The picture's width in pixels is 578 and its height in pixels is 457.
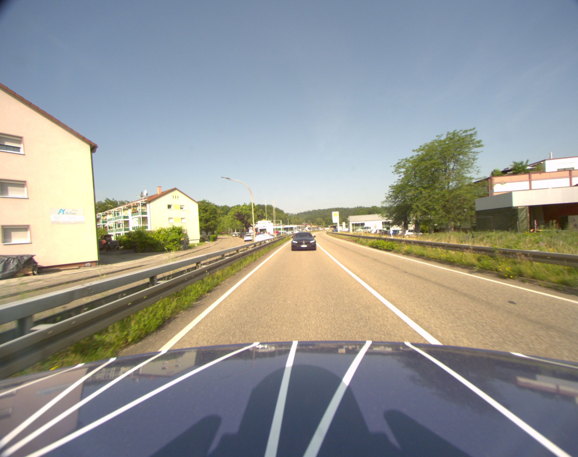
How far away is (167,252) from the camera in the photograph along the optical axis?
2553 centimetres

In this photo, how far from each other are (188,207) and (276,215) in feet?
60.7

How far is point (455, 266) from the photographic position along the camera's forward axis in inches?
328

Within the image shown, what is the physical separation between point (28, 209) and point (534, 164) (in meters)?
66.2

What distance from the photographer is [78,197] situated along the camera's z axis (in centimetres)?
1528

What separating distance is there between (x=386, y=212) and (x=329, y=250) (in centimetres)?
4280

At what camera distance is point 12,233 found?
43.3 feet

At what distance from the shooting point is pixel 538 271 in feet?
18.8

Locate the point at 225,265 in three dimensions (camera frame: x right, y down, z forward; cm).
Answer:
(-214, 129, 752)

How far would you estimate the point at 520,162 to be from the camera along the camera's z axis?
36775mm

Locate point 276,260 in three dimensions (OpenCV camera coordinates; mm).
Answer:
(-637, 1829, 12298)

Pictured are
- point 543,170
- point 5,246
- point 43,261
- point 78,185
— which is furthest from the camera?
point 543,170

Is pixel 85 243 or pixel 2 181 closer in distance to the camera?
pixel 2 181

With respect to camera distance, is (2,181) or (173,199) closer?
(2,181)

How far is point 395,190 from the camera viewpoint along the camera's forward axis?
159 feet

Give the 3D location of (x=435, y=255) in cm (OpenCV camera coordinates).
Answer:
(682, 127, 986)

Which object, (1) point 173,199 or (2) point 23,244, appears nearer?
(2) point 23,244

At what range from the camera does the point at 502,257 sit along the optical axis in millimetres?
6324

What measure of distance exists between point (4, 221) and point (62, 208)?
8.03 ft

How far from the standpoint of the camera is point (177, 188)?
44700 millimetres

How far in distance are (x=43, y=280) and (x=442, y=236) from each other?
112 ft

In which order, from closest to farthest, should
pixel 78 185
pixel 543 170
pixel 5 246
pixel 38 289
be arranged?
pixel 38 289 → pixel 5 246 → pixel 78 185 → pixel 543 170

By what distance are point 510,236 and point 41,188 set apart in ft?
122
